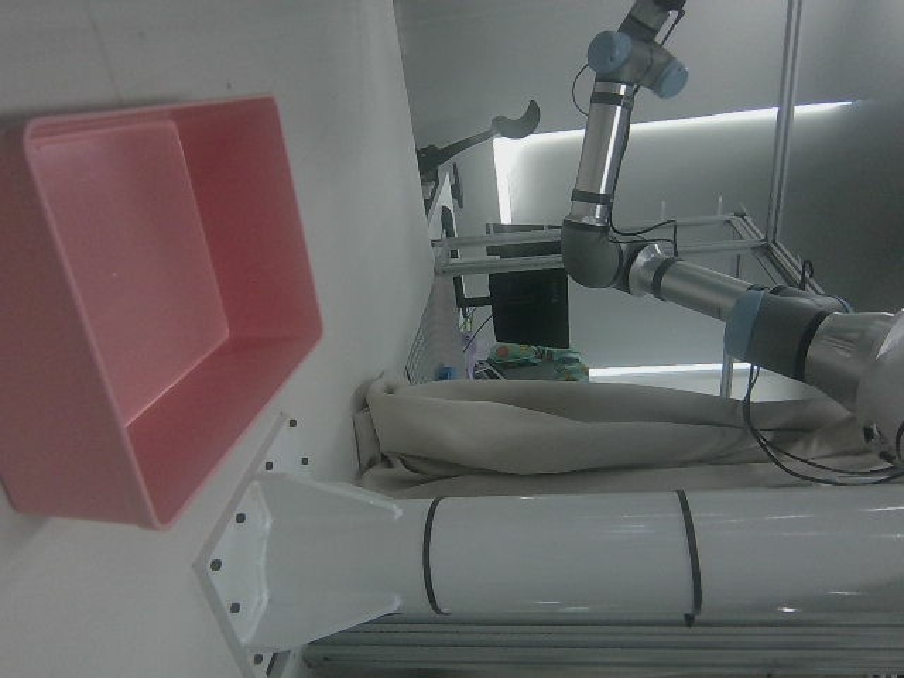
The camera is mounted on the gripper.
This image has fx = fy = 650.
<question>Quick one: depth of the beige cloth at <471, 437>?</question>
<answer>around 1037 mm</answer>
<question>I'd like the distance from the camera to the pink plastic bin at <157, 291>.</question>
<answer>around 566 mm</answer>
